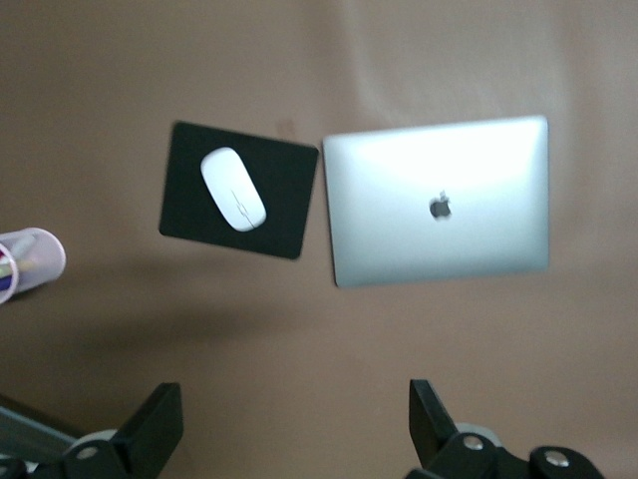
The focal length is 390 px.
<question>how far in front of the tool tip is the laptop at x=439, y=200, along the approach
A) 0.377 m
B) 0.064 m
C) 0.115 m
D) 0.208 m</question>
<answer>A) 0.377 m</answer>
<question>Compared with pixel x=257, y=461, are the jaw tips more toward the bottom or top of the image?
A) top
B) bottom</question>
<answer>A) top</answer>
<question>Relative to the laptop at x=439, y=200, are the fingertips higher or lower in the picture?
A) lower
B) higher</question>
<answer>A) lower</answer>
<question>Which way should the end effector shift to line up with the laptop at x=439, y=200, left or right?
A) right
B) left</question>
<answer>A) right</answer>
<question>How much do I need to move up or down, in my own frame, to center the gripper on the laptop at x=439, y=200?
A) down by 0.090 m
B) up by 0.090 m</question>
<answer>B) up by 0.090 m</answer>
